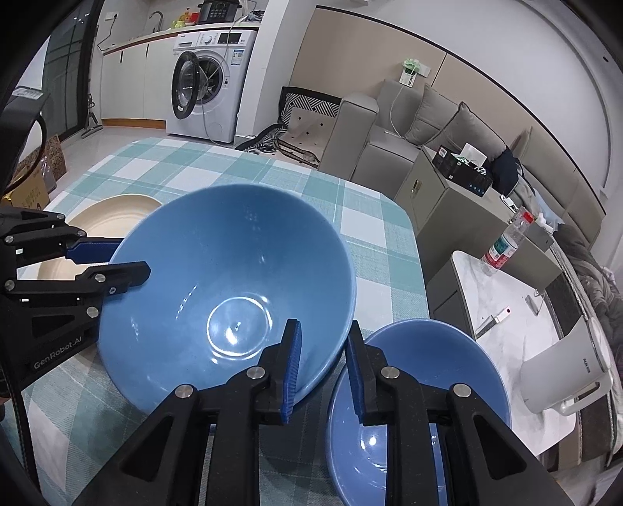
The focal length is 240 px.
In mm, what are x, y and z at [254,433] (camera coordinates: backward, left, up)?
(-53, 19, -46)

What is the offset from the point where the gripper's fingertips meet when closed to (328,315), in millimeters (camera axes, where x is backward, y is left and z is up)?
(-12, -2, 9)

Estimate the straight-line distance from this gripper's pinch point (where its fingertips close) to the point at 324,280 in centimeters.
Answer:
3.9

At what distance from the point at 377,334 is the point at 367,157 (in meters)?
1.176

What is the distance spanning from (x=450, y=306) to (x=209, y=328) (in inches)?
22.04

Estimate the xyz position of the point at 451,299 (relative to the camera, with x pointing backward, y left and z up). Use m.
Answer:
(-0.545, -0.331, -0.078)

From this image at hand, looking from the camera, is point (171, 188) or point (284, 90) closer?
point (171, 188)

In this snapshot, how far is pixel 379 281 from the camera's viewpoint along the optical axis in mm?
313

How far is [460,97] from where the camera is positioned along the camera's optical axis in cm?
127.1

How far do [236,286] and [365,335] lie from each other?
146 mm

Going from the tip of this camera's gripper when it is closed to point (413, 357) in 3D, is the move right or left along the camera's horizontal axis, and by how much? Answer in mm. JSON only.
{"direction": "right", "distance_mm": 77}

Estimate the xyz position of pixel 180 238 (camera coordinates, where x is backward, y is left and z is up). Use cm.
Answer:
(-16.8, 11.6, 2.5)

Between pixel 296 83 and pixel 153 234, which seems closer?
pixel 153 234

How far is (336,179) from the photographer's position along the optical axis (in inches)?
18.44

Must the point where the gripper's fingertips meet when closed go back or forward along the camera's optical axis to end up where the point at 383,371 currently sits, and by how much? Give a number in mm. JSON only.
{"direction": "back", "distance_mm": 51}

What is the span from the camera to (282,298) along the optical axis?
187 mm

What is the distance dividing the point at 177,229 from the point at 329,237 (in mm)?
122

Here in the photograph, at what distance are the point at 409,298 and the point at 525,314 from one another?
0.591 metres

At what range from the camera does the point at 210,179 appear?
1.180 feet

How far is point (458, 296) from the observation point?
521 mm

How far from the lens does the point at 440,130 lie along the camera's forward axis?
4.117 ft

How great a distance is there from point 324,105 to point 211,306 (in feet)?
6.338

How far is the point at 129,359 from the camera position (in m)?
0.105

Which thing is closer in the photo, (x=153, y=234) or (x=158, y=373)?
(x=158, y=373)

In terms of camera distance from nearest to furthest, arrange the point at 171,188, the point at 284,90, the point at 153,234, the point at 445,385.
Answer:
1. the point at 153,234
2. the point at 445,385
3. the point at 171,188
4. the point at 284,90

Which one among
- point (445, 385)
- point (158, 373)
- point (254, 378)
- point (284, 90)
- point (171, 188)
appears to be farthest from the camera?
point (284, 90)

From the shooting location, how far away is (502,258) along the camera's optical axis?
21.42 inches
